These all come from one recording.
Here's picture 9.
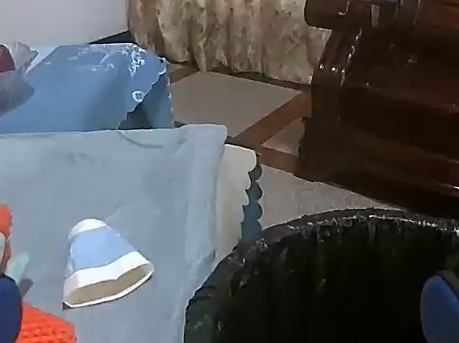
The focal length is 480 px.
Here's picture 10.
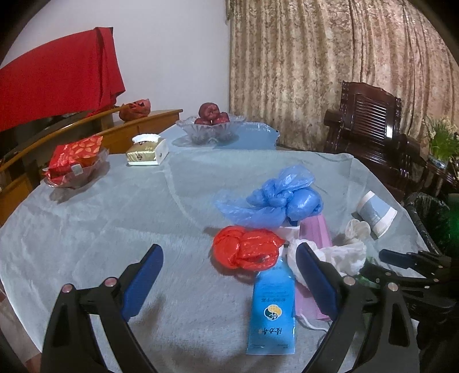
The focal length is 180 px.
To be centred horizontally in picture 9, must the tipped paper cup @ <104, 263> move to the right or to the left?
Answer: Right.
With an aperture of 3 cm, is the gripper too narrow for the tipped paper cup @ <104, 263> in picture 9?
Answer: Yes.
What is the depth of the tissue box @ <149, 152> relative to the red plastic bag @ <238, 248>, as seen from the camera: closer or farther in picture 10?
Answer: Farther.
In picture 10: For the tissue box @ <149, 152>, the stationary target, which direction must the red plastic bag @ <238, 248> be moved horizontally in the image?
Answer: Left.
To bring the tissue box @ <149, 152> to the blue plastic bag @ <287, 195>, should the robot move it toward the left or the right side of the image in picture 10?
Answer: Right.
